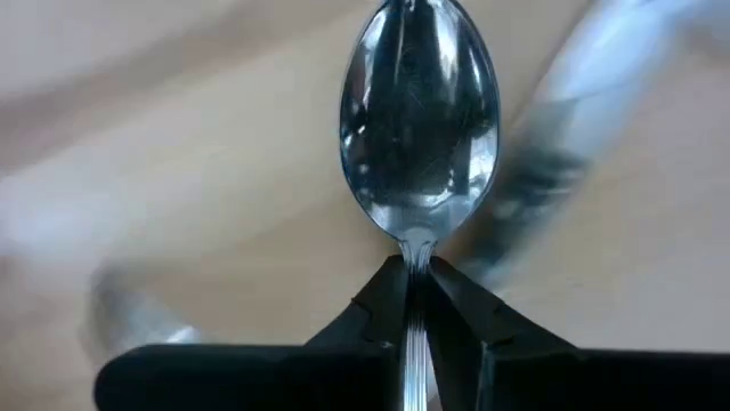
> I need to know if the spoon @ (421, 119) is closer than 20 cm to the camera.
Yes.
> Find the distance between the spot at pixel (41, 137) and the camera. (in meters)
About 0.110 m.
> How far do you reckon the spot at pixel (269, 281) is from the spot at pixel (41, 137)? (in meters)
About 0.081 m.
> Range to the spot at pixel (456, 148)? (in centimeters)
About 8.9 cm.
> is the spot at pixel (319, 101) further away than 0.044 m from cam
Yes.
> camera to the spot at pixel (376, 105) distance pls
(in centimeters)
About 9.0 cm.
